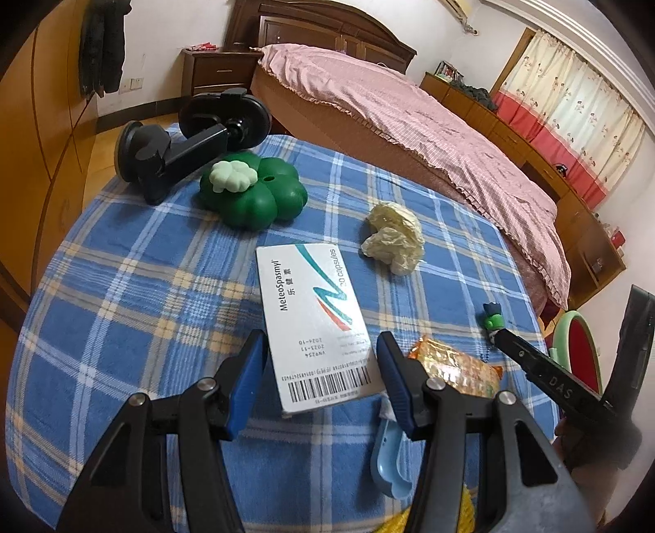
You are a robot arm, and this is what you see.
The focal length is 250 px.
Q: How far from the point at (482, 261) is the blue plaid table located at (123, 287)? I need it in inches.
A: 15.1 inches
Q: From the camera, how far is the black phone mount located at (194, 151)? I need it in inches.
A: 7.1 inches
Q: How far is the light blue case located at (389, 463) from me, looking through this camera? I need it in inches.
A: 4.6 inches
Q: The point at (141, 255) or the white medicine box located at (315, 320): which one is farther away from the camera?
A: the point at (141, 255)
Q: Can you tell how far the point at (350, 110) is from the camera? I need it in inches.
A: 33.9 inches
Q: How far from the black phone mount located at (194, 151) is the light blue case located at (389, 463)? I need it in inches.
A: 10.9 inches
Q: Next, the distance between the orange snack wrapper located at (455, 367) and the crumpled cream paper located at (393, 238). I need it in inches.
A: 4.5 inches
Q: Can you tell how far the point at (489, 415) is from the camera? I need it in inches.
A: 2.4 inches
